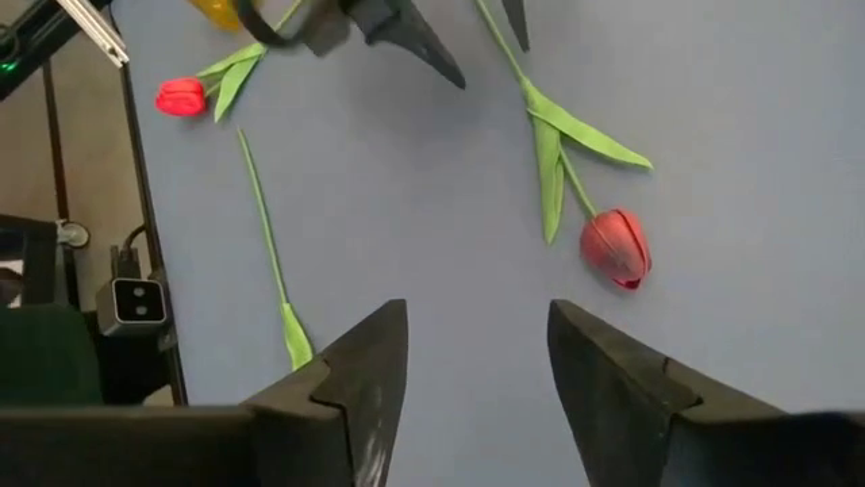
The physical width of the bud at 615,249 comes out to 4.4 cm.
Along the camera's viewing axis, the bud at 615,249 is 25.6 cm out.
